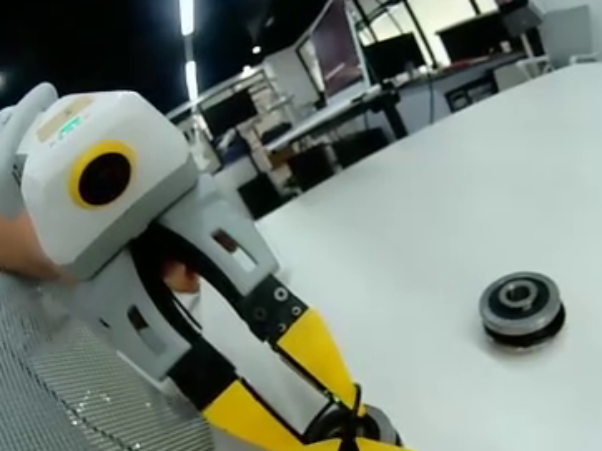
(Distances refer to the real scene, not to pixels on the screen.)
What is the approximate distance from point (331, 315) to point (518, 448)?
163 mm

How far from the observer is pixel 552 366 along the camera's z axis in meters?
0.12

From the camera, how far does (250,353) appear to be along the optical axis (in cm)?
25.5

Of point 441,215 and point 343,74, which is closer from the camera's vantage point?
point 441,215

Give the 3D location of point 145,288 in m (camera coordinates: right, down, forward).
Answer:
(-0.069, 0.026, 0.144)

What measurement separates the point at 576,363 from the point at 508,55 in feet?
7.86

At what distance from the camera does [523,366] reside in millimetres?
127

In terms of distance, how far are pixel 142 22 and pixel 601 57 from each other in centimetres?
373.6

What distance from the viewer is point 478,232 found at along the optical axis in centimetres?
24.6

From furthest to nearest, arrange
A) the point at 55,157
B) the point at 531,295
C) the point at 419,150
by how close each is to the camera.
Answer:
1. the point at 419,150
2. the point at 531,295
3. the point at 55,157

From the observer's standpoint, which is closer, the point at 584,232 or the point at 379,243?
the point at 584,232

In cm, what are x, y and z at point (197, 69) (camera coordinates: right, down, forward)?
(-142.9, -210.6, 427.1)

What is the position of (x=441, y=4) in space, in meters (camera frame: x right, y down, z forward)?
(1.332, -2.340, 2.908)

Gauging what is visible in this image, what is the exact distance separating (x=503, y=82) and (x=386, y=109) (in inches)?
63.12

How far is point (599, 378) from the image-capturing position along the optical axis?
0.315 feet

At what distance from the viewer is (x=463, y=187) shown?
0.33m

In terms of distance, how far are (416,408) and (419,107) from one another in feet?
6.78

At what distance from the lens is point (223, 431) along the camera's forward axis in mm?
188

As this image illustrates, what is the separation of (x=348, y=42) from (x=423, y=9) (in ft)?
11.15

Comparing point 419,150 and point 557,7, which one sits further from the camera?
point 557,7

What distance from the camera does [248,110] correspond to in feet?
11.12

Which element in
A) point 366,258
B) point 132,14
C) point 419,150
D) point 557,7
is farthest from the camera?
point 132,14

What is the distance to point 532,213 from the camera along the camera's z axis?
228mm
